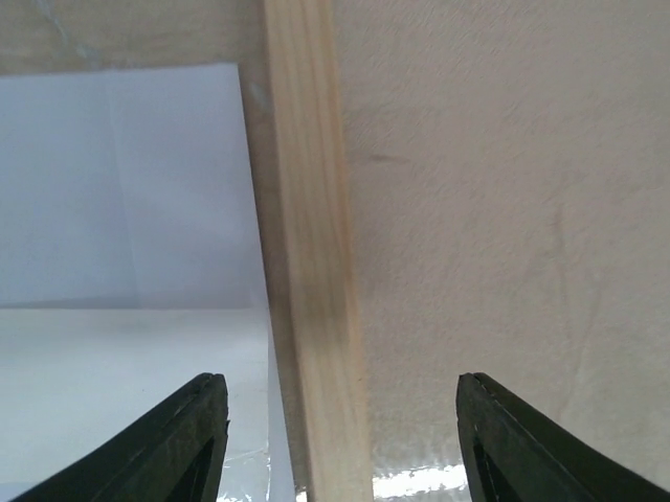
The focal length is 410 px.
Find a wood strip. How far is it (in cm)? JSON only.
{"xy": [298, 25], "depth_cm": 12.6}
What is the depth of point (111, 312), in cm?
11.8
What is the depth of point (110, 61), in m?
0.115
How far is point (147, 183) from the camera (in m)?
0.118
